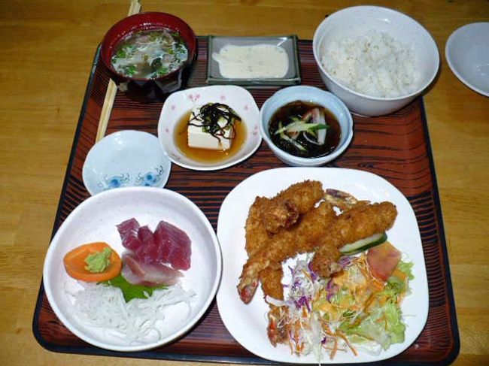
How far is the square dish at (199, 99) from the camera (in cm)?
61.7
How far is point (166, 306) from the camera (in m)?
0.510
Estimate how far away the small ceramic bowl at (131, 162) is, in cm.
59.5
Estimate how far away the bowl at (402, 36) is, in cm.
64.3
